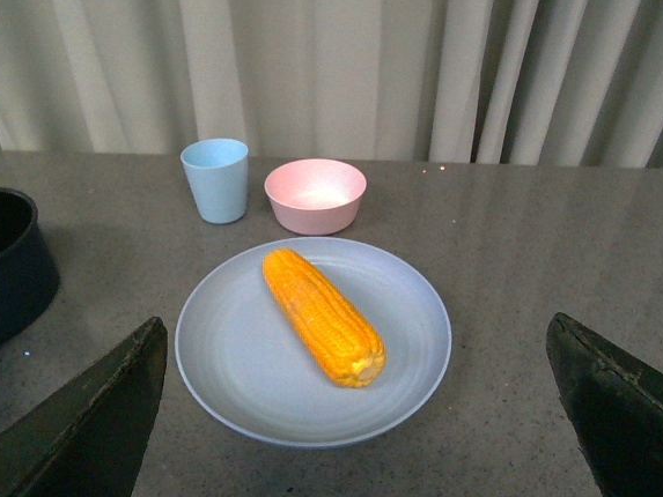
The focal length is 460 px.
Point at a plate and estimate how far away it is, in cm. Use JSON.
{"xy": [245, 366], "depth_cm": 37.5}
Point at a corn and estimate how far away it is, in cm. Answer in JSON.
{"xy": [341, 340], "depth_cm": 34.0}
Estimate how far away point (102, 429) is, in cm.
7.4
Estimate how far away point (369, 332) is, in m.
0.35
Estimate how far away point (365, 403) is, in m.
0.34
